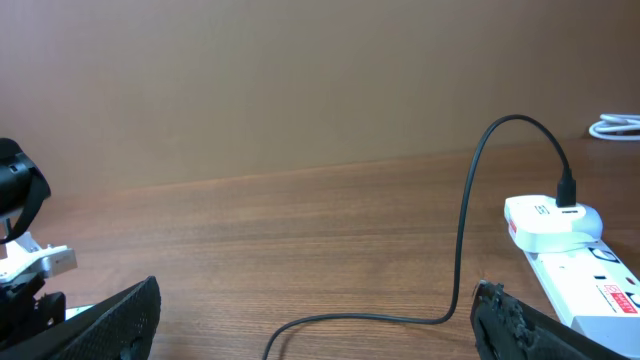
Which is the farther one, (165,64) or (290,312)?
(165,64)

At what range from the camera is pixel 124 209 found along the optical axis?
651mm

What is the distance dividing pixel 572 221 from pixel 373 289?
197 mm

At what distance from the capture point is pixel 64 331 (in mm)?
63

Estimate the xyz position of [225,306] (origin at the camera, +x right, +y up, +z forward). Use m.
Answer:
(-0.101, -0.140, 0.356)

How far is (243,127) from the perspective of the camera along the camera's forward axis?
63.8 cm

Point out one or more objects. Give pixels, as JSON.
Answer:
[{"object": "cable", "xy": [458, 261]}]

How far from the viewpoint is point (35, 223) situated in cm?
68.5

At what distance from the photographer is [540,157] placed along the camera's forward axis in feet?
1.634

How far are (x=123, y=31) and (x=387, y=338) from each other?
0.660 m

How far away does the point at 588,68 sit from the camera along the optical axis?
1.616 ft

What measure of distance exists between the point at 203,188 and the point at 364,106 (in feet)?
1.190

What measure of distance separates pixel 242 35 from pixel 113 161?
42.9 cm

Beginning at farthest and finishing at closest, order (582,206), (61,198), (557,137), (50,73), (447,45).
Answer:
(61,198) → (50,73) → (557,137) → (447,45) → (582,206)

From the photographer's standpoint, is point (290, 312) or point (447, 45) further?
point (447, 45)

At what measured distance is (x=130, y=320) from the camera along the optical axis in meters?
0.080

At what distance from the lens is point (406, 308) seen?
30.6cm

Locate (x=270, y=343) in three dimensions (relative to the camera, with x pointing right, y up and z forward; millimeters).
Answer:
(-43, -152, 300)
